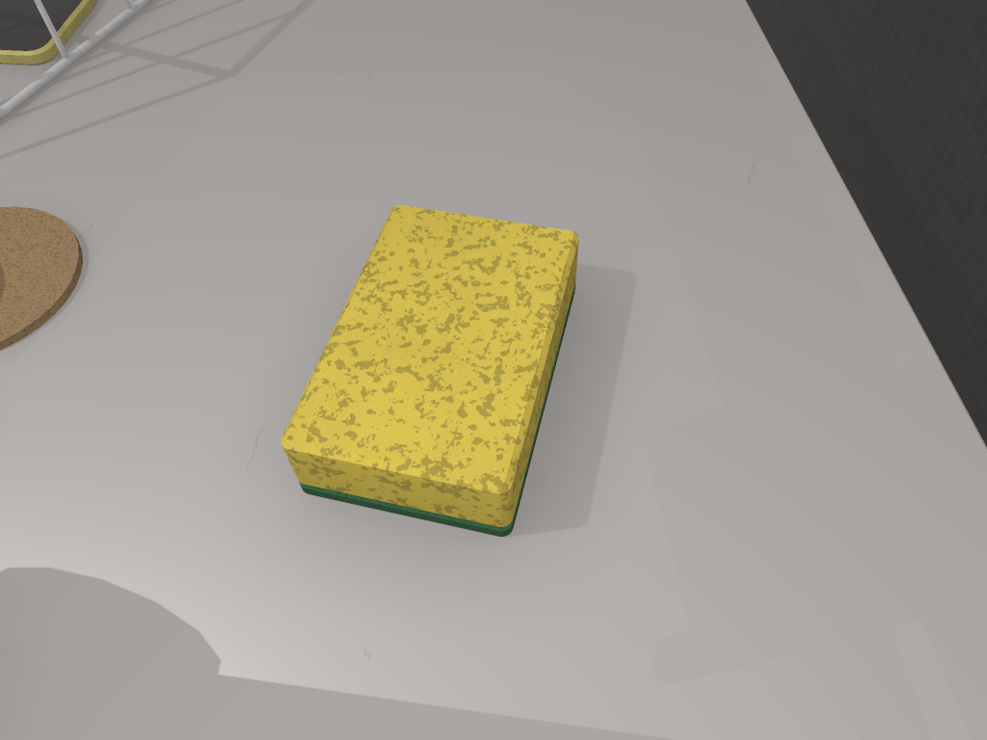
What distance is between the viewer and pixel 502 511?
24.4 cm

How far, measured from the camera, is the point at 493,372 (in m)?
0.259

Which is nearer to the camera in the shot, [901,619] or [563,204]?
[901,619]

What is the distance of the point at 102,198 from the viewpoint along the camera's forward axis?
0.365m

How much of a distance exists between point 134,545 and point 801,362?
241mm

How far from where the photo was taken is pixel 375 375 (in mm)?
260

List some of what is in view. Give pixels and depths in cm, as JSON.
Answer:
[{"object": "sponge", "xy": [439, 370], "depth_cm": 26.0}]

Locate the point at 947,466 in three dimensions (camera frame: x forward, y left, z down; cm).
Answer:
(26.9, -15.2, 3.2)

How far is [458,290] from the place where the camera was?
0.921ft

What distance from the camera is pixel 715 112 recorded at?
1.275 feet

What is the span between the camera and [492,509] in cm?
24.4

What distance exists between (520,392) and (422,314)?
47mm

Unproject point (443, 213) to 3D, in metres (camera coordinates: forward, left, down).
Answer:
(0.305, 0.019, -0.059)

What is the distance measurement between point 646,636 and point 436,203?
0.673ft

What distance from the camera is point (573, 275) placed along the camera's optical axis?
304 mm

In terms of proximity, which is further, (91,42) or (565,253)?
(91,42)

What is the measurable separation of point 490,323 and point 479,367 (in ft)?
0.062
